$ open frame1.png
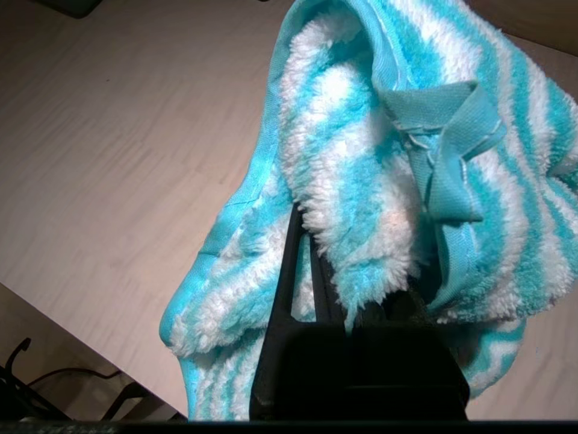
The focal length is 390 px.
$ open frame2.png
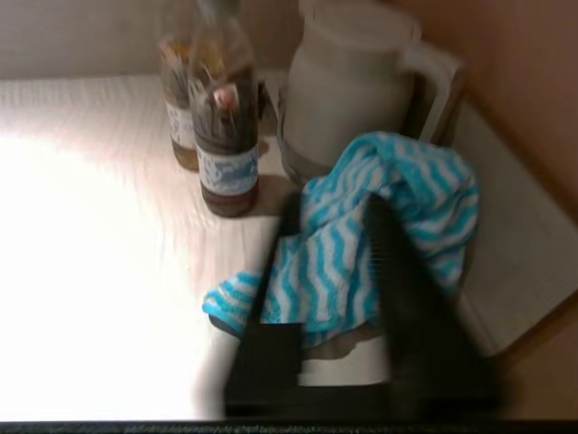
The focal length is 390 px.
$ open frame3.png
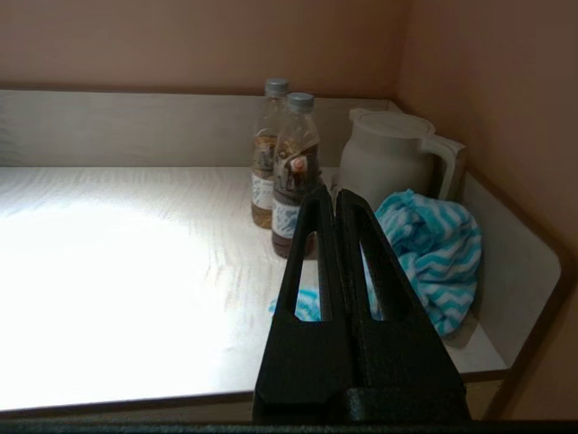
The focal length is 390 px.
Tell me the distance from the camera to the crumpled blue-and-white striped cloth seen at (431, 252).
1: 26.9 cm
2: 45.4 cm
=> 2: 45.4 cm
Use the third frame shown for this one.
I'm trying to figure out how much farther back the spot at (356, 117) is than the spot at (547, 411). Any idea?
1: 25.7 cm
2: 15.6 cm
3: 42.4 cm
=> 2: 15.6 cm
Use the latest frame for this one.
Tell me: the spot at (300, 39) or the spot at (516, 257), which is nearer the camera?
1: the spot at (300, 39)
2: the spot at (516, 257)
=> 2: the spot at (516, 257)
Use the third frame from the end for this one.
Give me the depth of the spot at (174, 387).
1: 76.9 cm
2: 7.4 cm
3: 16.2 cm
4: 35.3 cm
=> 4: 35.3 cm
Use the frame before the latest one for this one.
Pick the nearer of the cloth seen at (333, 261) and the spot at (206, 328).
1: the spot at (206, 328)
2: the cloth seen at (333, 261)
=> 2: the cloth seen at (333, 261)
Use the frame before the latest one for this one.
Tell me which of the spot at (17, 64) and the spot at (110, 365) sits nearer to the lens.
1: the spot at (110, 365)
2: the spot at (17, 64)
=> 1: the spot at (110, 365)
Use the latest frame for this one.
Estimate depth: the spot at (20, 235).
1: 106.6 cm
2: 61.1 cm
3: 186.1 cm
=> 2: 61.1 cm
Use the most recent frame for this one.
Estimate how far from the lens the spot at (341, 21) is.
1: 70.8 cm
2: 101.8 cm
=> 1: 70.8 cm
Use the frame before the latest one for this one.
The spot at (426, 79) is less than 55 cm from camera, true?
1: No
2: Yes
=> 2: Yes
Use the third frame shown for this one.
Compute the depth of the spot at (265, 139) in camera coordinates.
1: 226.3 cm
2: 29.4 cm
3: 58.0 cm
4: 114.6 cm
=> 3: 58.0 cm
